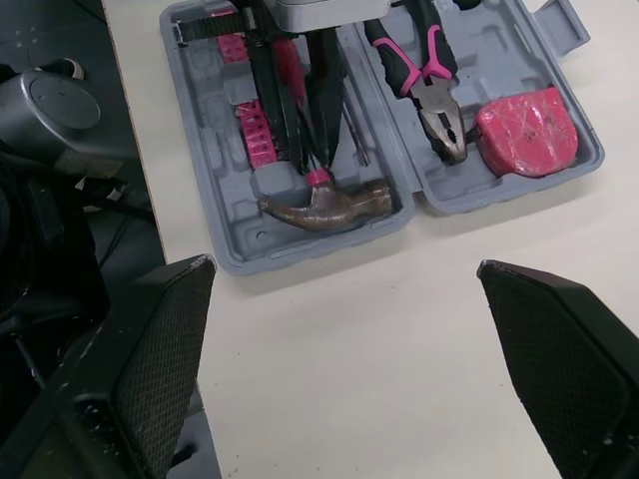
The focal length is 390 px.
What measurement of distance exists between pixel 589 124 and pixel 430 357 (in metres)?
0.176

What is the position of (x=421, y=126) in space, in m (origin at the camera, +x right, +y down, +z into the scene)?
(0.064, -0.074, 0.247)

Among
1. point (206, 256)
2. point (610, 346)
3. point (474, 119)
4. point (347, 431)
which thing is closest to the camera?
point (610, 346)

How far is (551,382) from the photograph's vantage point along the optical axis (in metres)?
0.073

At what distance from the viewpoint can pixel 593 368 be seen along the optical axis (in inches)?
2.43

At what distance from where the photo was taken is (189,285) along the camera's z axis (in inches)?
3.31

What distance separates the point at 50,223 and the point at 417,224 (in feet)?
0.827

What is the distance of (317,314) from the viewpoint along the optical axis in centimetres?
22.9

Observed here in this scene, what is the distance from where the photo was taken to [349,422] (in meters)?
0.216

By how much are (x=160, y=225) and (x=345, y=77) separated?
6.02 inches

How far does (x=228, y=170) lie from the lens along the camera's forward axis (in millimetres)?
242

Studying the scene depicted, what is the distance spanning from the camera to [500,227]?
241 mm

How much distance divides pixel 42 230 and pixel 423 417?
10.82 inches

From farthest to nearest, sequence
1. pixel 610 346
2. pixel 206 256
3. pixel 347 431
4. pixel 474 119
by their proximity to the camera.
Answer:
pixel 474 119 > pixel 347 431 > pixel 206 256 > pixel 610 346

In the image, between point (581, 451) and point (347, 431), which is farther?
point (347, 431)

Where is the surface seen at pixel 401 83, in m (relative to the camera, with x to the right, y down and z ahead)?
(0.054, -0.105, 0.255)

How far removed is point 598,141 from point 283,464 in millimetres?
266

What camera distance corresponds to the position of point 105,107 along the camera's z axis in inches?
14.69

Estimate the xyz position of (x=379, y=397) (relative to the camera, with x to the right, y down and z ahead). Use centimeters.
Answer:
(3.3, 8.7, 21.9)

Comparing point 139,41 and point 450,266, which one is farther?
point 139,41

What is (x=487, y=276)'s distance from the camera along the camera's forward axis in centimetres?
10.0

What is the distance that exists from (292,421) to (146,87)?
239 mm
